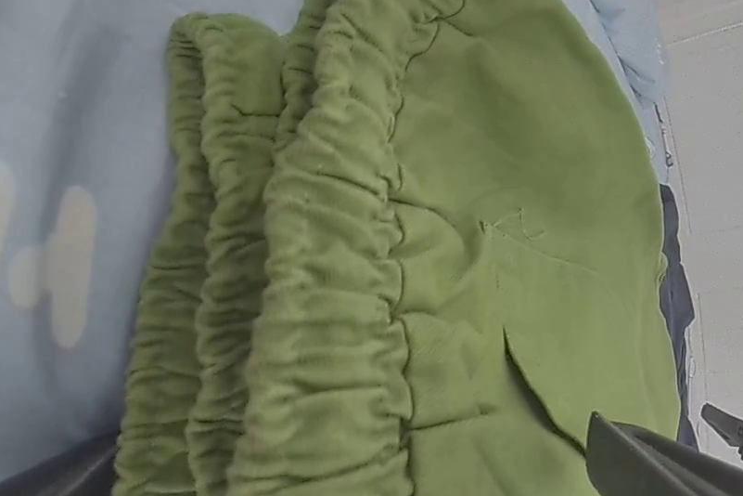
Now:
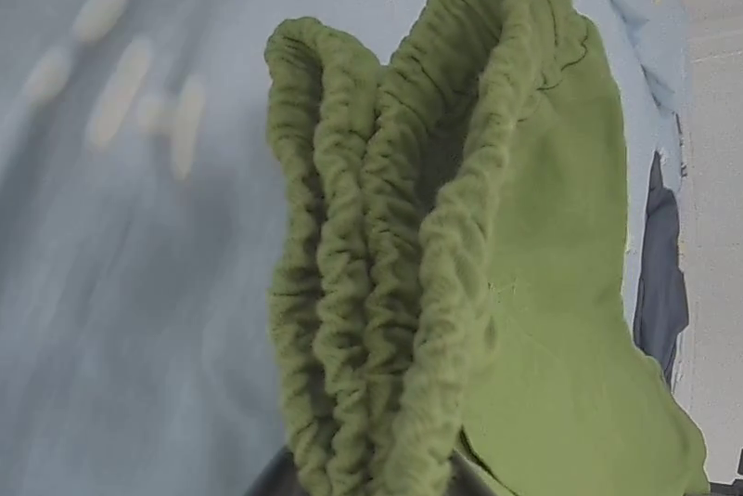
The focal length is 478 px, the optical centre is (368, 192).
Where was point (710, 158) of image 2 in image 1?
[694, 142]
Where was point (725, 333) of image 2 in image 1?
[734, 320]
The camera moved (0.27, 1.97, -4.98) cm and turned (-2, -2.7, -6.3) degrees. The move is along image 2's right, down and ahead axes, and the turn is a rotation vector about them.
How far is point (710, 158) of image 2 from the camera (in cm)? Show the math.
Match in image 1: (694, 142)
Lens distortion: too large to triangulate
Depth ≈ 100.8 cm
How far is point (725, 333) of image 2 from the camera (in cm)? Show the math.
Match in image 1: (734, 320)
Lens distortion: too large to triangulate
Depth ≈ 81.8 cm
